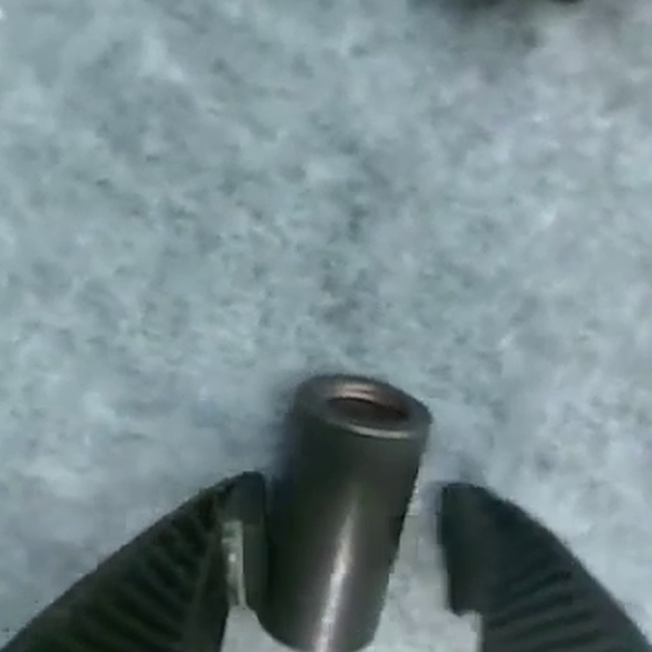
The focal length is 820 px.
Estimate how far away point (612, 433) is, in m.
0.122
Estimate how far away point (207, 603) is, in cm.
9.9
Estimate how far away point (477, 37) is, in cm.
10.1
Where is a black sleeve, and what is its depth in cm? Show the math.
Pixel: (340, 523)
Edges: (293, 646), (367, 379)
Apparent span = sqrt((367 - 293)^2 + (646 - 379)^2) = 277 px
True span: about 3.8 cm
Depth = focal length * true span / apparent span = 820 * 3.8 / 277 = 11.2 cm
